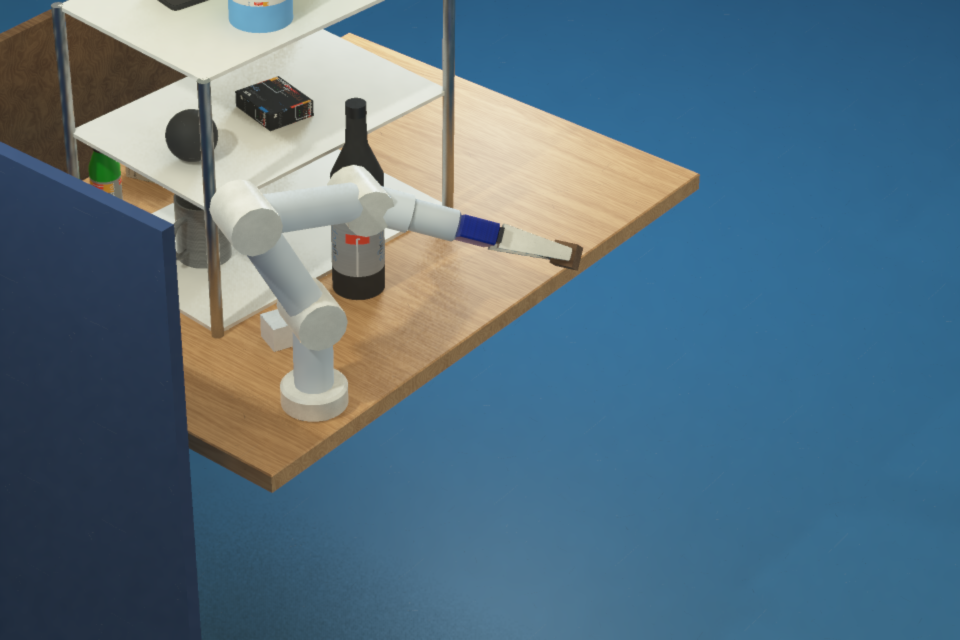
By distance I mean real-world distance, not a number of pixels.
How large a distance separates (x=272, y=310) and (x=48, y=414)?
0.47 meters

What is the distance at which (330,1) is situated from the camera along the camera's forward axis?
11.400ft

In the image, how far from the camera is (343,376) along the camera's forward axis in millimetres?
3381

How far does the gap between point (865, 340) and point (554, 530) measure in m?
0.84

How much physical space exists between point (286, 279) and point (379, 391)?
0.872 feet

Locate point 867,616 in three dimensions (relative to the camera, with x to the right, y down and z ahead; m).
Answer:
(0.640, 0.490, 4.161)

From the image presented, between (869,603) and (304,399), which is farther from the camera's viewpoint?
(869,603)

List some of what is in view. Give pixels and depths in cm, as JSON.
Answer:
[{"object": "box", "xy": [274, 103], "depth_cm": 358.7}]

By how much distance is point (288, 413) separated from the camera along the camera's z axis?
3.36 m

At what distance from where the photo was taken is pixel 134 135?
11.683 ft

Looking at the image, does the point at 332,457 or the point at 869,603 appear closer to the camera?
the point at 869,603

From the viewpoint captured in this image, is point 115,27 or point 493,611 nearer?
point 115,27

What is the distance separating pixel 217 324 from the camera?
349.7 cm

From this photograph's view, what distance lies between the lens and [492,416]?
15.091 feet

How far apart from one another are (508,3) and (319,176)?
2165 mm

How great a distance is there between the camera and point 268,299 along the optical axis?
3581 mm

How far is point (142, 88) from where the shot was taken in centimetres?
418.0

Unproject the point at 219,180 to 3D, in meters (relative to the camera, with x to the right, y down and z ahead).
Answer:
(-0.358, -0.192, 3.464)
